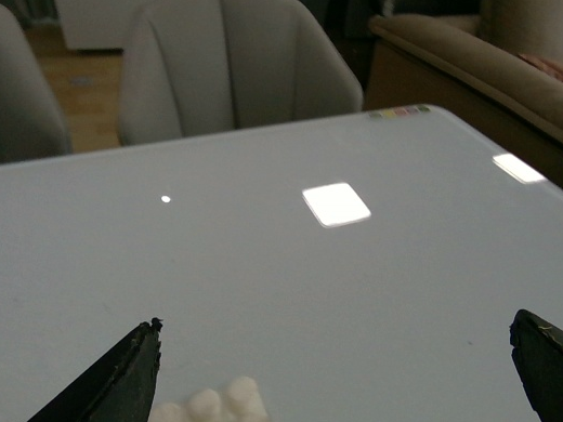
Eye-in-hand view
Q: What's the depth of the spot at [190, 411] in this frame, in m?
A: Approx. 0.327 m
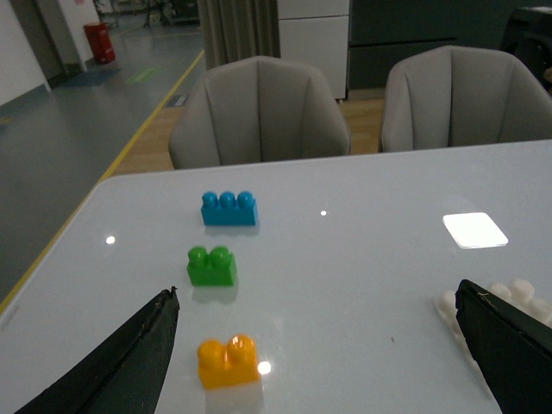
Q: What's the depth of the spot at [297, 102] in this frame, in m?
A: Approx. 0.947 m
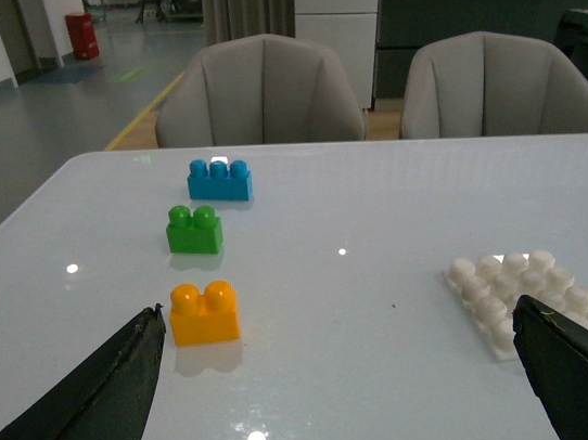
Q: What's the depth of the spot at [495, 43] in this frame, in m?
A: Approx. 1.072 m
